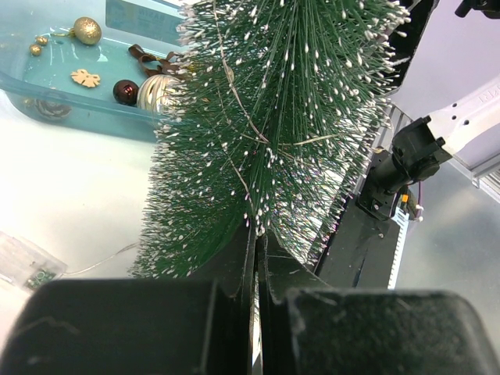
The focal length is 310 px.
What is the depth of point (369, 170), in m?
0.614
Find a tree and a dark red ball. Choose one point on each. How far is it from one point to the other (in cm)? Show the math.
Tree: at (276, 115), depth ≈ 12.5 cm
Dark red ball: at (126, 90), depth ≈ 43.0 cm
Gap in the image plane ≈ 21.9 cm
Depth gap = 43.0 − 12.5 = 30.5 cm
Straight-line distance = √(gap in the image plane² + depth gap²) = √(21.9² + 30.5²) = 37.5 cm
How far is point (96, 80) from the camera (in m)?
0.449
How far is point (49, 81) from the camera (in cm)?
41.9
